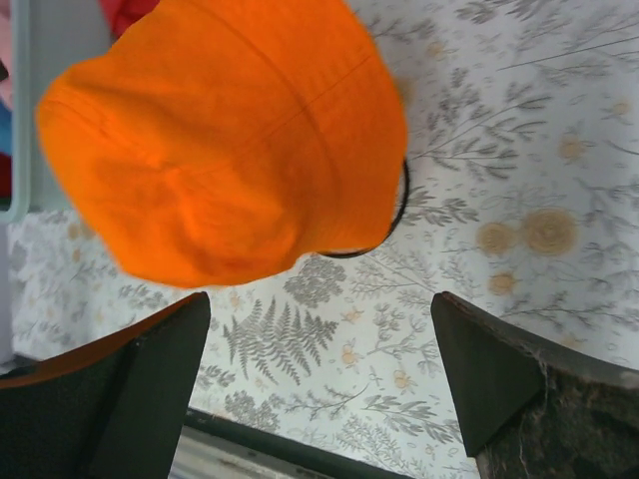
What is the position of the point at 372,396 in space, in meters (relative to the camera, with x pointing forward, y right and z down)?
(0.395, 0.051, 0.155)

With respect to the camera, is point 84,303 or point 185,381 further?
point 84,303

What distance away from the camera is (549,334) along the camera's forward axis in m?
0.32

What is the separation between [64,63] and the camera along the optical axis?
0.42 metres

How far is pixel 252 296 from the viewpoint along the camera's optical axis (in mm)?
458

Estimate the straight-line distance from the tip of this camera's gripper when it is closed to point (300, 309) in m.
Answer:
0.28

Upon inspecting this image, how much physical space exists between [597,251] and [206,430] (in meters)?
0.48

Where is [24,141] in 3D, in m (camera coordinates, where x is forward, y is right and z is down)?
(0.385, -0.298, -0.103)

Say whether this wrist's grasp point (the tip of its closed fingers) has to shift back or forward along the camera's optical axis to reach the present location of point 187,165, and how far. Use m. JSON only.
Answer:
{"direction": "forward", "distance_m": 0.029}

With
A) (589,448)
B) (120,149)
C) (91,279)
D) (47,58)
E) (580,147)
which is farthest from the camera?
(91,279)

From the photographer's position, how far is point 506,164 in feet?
1.07

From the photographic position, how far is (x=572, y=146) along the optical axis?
30.3cm

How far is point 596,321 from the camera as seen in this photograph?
303 millimetres

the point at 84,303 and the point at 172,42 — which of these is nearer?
the point at 172,42

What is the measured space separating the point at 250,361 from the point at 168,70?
0.36 meters

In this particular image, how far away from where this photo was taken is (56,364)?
8.0 centimetres

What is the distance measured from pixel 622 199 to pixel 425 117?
0.550 feet

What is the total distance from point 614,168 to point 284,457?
0.44m

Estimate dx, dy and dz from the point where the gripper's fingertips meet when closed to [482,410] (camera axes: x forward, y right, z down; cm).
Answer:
(-4.8, 4.2, 2.5)

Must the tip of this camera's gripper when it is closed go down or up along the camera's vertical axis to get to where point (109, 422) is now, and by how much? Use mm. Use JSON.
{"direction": "down", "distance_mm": 18}

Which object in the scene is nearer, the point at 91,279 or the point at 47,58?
the point at 47,58

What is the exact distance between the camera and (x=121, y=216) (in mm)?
191

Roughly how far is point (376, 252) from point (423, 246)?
46 millimetres

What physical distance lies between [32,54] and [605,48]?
515 millimetres

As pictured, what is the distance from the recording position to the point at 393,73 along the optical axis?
365mm

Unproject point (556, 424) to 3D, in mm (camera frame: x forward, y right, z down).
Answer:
(69, 42, 32)

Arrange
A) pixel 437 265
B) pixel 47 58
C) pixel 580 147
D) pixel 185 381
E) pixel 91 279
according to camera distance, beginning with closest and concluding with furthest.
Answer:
pixel 185 381 → pixel 580 147 → pixel 437 265 → pixel 47 58 → pixel 91 279
